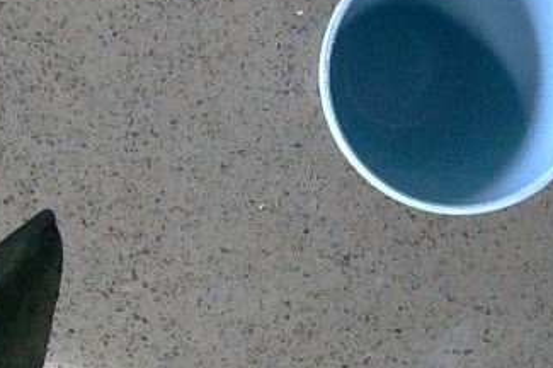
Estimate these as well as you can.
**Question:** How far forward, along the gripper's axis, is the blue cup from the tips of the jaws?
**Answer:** approximately 18.0 centimeters

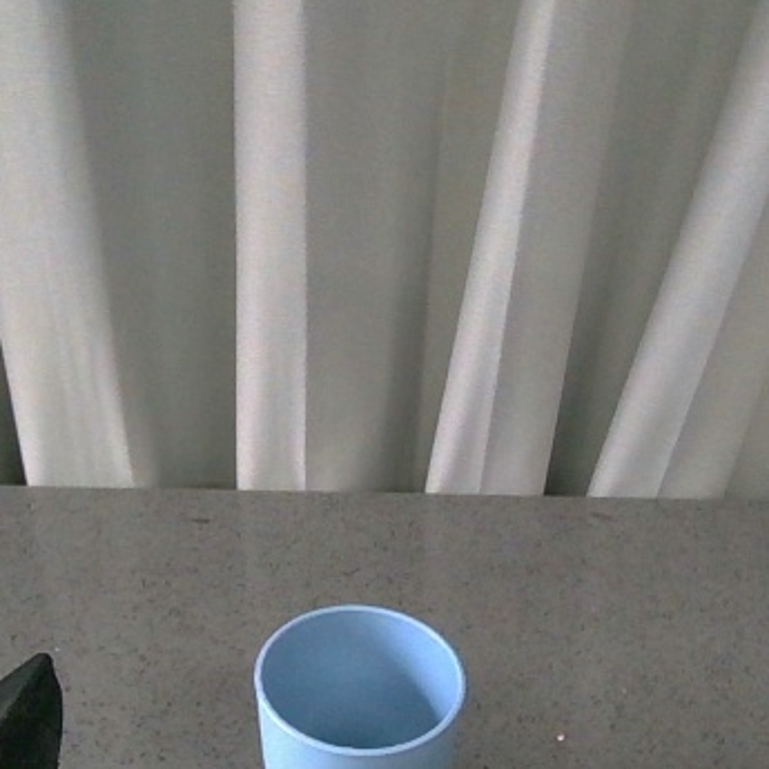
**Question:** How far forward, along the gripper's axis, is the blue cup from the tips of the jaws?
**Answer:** approximately 21.8 centimeters

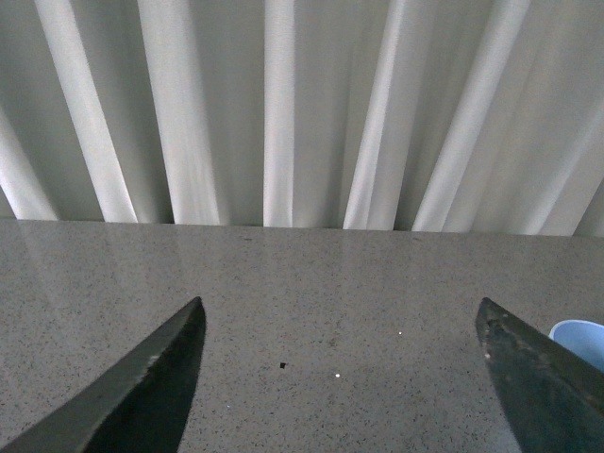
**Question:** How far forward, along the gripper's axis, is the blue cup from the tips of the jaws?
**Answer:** approximately 16.5 centimeters

